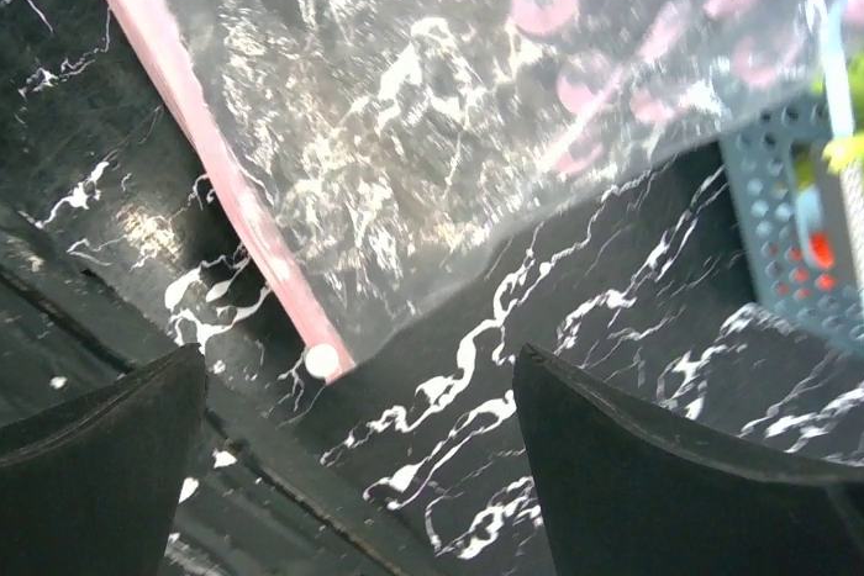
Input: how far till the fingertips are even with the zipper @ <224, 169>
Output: 3.9 in.
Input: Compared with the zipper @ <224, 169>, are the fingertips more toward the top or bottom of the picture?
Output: Bottom.
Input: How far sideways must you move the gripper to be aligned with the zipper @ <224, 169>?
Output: Left: 2.2 in.
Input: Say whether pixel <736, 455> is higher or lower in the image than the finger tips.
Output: Lower.
